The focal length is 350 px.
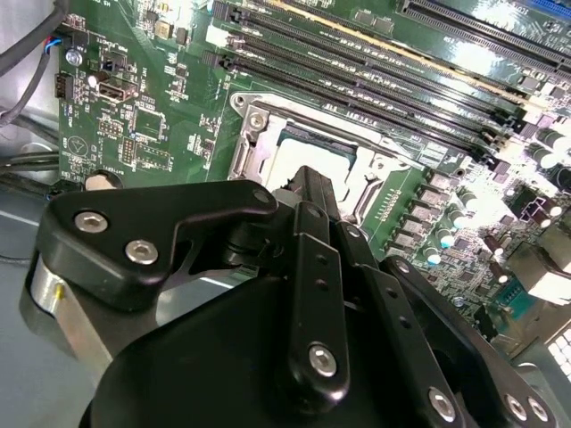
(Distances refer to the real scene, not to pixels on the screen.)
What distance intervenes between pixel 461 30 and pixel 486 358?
134 mm

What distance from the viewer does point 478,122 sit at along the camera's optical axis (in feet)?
0.583

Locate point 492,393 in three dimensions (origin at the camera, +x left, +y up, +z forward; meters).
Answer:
(-0.049, -0.043, 0.082)

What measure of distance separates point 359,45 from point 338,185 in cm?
7.2

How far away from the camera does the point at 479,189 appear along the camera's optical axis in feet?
0.650

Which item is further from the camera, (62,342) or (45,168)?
(45,168)

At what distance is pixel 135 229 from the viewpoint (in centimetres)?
7.8

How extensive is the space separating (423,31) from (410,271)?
11.2 cm

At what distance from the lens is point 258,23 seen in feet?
0.531

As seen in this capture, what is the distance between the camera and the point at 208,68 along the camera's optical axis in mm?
179

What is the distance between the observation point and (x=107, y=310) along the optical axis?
0.071 meters

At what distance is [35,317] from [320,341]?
0.215 feet

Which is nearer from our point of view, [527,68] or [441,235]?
[527,68]

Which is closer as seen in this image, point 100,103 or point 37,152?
point 100,103

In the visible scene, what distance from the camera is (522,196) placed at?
0.641 ft

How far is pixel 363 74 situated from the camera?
17.1cm

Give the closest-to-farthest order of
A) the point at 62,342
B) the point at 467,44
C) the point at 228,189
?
the point at 62,342 < the point at 228,189 < the point at 467,44

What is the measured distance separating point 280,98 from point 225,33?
42 millimetres

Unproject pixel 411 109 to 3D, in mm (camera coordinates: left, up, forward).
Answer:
(-64, 51, 177)

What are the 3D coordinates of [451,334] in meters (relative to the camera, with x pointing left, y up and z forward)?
(-0.048, -0.035, 0.101)

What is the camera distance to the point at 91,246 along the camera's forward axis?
0.069m

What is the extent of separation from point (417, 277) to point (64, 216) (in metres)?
0.108

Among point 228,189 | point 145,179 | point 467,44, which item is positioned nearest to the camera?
point 228,189
